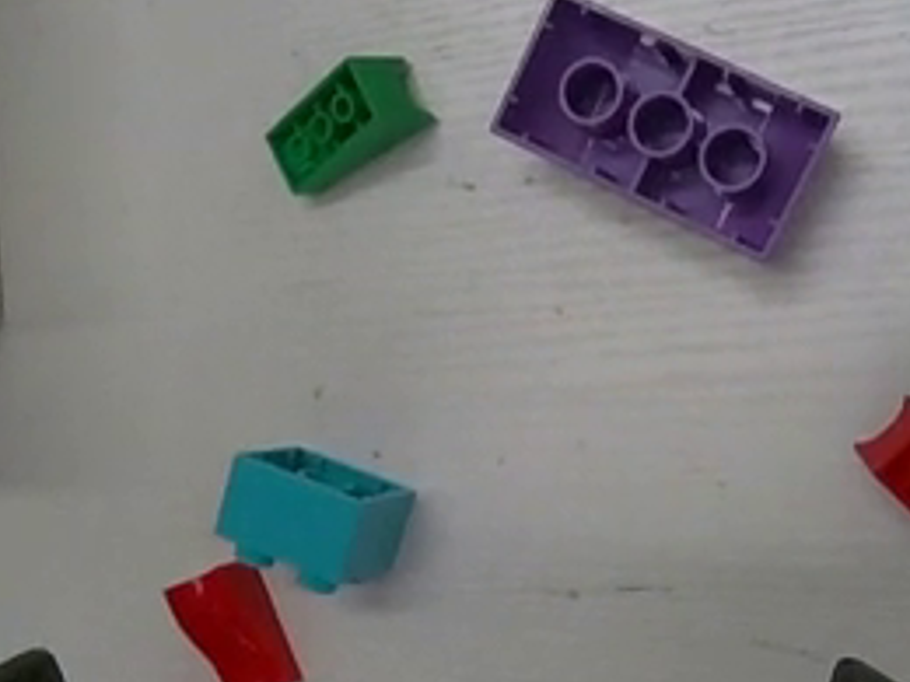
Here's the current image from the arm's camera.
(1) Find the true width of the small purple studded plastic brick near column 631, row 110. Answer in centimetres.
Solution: 3.2 cm
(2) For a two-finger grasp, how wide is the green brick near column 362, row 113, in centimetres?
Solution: 2.0 cm
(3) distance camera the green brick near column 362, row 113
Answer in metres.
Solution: 0.299 m
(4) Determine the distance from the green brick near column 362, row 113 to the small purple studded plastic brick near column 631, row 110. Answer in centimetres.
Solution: 6.1 cm
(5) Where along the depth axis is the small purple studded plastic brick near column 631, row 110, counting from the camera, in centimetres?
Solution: 27.7 cm
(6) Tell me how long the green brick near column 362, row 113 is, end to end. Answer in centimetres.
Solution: 3.5 cm
